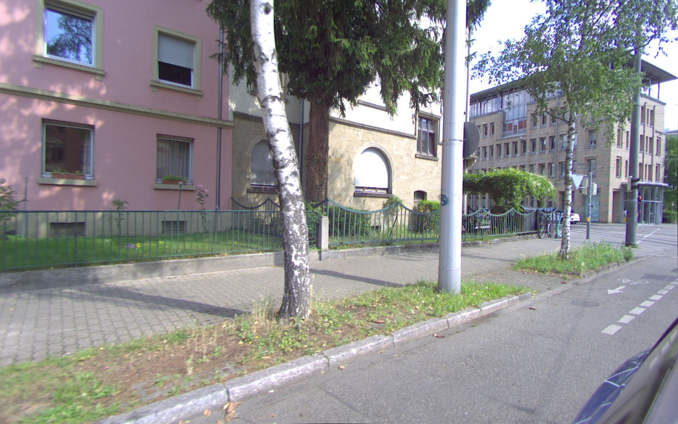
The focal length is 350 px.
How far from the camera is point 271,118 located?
3.80 m

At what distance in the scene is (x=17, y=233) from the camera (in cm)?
933

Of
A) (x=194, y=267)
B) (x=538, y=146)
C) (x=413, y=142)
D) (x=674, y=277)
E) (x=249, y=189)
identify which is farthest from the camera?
(x=538, y=146)

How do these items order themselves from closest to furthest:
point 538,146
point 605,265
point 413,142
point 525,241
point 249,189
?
point 605,265
point 249,189
point 525,241
point 413,142
point 538,146

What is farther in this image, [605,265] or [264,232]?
[264,232]

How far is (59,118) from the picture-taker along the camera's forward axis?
32.4 feet

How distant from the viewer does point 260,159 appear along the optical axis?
13975 mm

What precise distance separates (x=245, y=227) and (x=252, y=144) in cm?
307

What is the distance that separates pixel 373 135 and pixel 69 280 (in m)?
11.7

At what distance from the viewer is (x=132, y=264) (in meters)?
5.96

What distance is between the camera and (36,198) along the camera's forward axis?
31.5ft

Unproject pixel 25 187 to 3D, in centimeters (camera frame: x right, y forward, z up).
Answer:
(-833, 946, 52)

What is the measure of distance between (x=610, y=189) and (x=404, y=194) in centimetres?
3496

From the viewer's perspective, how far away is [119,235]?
10.7 metres

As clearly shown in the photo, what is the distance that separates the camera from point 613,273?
8717 mm

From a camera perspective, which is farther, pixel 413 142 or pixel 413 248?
pixel 413 142

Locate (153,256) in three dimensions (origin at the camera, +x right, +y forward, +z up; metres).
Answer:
(-3.37, 6.51, -0.87)

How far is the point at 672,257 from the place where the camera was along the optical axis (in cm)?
1174

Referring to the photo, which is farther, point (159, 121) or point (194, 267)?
point (159, 121)

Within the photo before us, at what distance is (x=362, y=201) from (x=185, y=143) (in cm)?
702

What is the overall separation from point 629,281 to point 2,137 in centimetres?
1551

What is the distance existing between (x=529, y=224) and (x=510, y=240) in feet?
8.08

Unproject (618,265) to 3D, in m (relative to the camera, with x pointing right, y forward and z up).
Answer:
(7.87, 9.72, -1.54)
